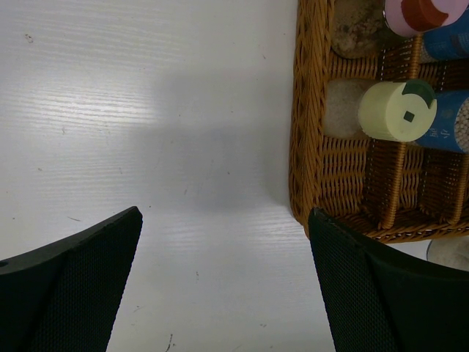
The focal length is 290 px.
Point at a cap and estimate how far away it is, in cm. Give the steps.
Pixel: (396, 110)
Edge pixels: (397, 82), (397, 141)
Size in pixels = 141 - 82 = 59 px
Actual size ~ 4.4 cm
Depth = focal length * actual size / size in pixels = 290 * 4.4 / 59 = 21.6 cm
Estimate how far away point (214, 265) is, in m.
0.34
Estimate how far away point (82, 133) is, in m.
0.27
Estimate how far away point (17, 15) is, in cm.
24.1
